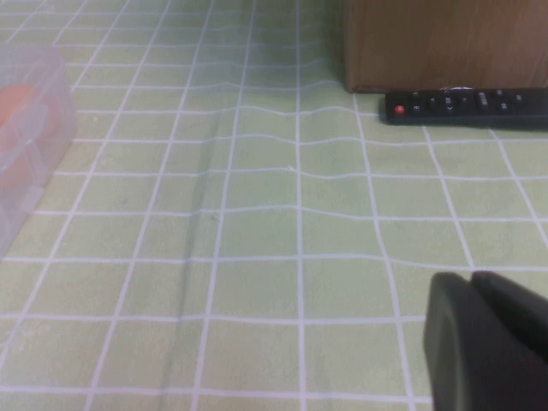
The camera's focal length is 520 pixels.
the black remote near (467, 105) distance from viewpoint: 395 millimetres
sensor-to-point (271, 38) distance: 516 millimetres
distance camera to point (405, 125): 396 millimetres
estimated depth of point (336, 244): 307 millimetres
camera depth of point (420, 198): 335 millimetres
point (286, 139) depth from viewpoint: 388 millimetres
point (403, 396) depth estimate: 235 millimetres
